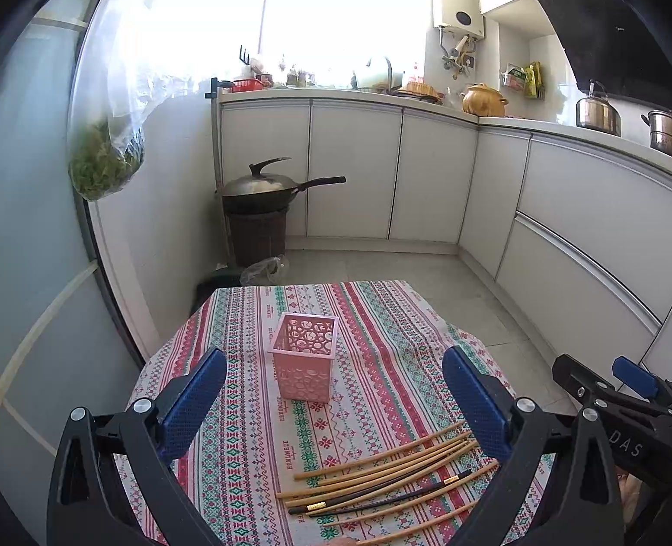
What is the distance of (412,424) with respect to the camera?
0.310m

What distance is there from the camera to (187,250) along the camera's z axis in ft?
2.700

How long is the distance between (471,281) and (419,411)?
3.371 feet

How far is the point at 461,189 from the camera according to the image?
3.950 ft

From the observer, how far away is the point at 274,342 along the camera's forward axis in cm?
30.4

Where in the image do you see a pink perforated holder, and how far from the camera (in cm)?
(305, 357), 29.1 cm

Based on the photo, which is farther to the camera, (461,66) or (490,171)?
(461,66)

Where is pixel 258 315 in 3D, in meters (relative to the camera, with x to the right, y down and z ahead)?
(-0.147, 0.081, 0.490)

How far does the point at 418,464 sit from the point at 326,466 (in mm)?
113

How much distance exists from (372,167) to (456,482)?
1170 mm

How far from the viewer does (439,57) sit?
4.118 ft

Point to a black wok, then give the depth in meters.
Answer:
(267, 188), 0.871 meters

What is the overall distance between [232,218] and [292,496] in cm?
92.7

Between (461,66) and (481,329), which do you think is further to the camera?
(461,66)

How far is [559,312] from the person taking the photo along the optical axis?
0.638 m

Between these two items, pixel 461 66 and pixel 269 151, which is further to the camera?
pixel 461 66

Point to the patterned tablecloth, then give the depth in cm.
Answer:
(258, 468), 24.4 cm

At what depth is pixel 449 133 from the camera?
1059 mm

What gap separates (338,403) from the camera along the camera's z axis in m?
0.341

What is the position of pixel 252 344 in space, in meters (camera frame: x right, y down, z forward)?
(-0.140, 0.120, 0.422)
